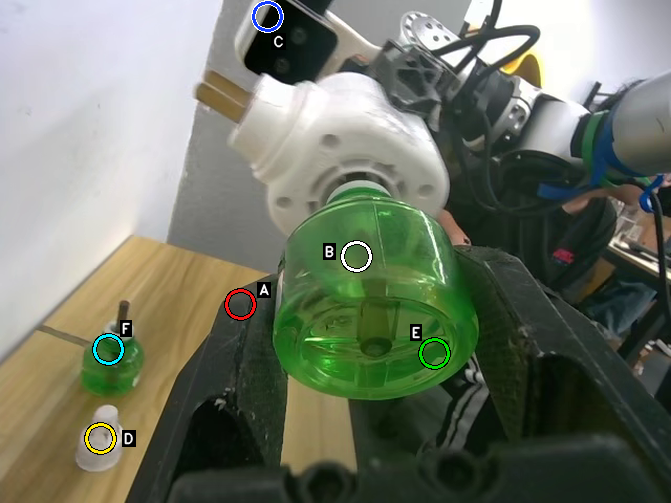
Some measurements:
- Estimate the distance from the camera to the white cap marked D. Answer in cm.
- 27.7 cm
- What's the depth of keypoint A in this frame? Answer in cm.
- 8.4 cm
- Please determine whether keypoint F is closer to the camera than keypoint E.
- no
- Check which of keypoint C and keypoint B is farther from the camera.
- keypoint C
